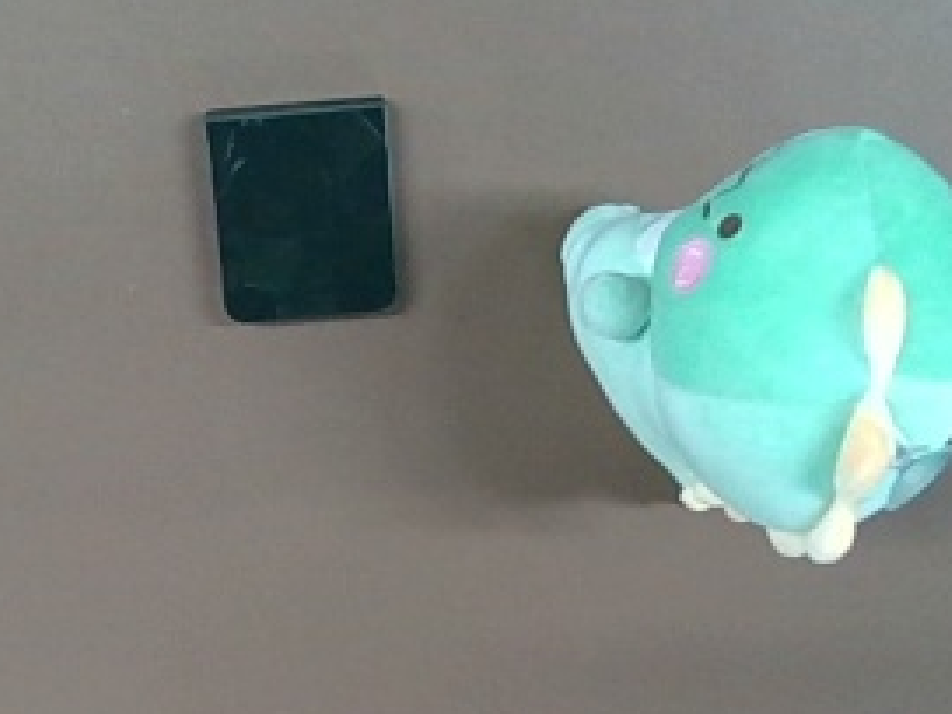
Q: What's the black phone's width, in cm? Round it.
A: 7 cm
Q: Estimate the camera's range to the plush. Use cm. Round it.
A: 39 cm
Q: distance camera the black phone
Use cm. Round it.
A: 55 cm
